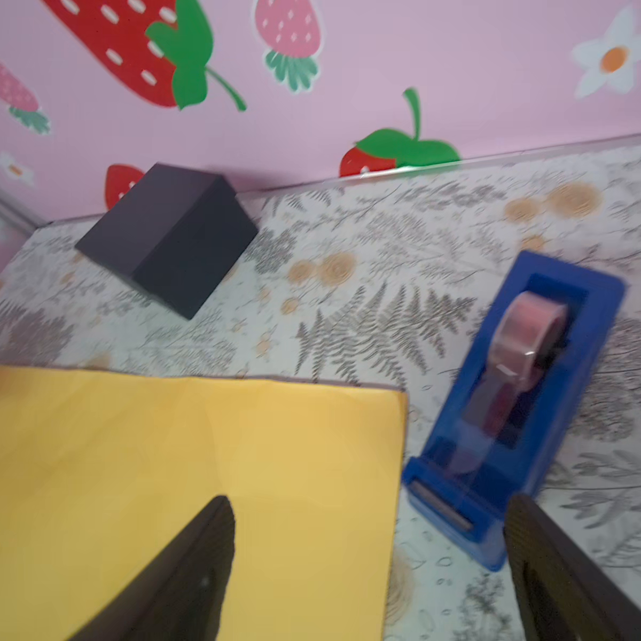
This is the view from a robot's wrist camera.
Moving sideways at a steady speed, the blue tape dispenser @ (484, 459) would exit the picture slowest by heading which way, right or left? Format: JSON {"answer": "left"}
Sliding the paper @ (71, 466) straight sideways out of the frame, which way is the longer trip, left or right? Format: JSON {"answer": "right"}
